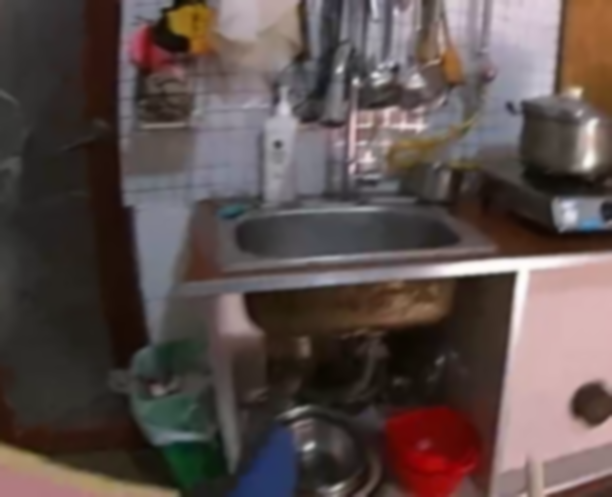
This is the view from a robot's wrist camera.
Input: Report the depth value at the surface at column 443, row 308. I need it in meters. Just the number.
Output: 1.08
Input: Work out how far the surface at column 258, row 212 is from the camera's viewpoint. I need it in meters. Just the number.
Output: 1.29
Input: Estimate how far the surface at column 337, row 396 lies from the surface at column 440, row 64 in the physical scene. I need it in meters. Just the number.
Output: 0.89
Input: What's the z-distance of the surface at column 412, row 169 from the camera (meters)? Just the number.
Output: 1.44
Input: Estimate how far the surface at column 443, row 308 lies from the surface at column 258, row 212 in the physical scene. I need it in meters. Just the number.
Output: 0.49
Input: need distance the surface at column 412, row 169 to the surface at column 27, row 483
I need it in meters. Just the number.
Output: 1.23
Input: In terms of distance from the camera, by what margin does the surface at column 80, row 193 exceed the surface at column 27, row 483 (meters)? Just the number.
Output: 0.99
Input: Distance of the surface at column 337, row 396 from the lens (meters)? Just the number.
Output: 1.35
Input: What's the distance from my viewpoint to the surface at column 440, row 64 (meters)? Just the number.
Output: 1.34
